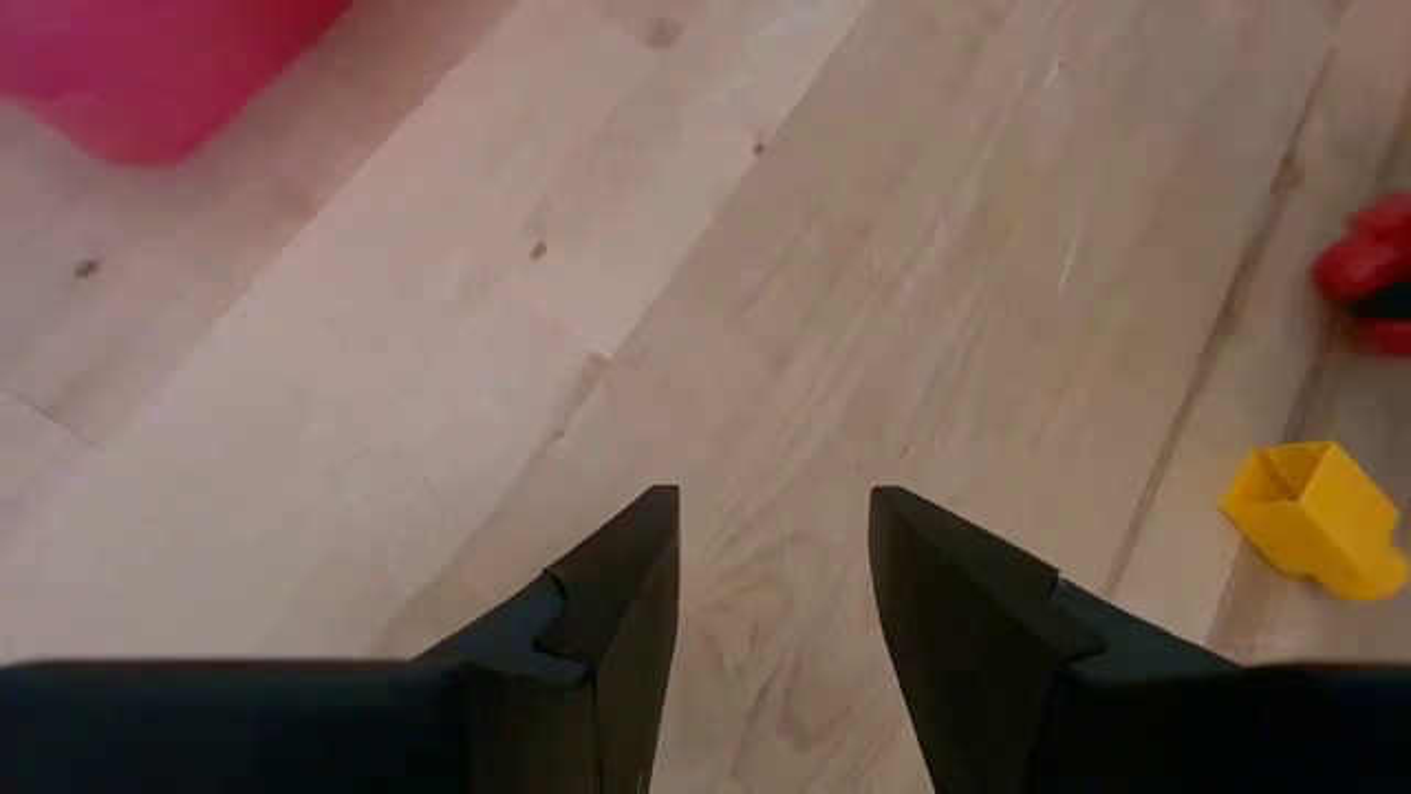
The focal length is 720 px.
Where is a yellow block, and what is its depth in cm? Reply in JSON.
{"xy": [1306, 503], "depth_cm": 24.7}
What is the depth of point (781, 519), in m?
0.230
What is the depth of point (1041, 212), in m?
0.278
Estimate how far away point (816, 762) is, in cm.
22.0
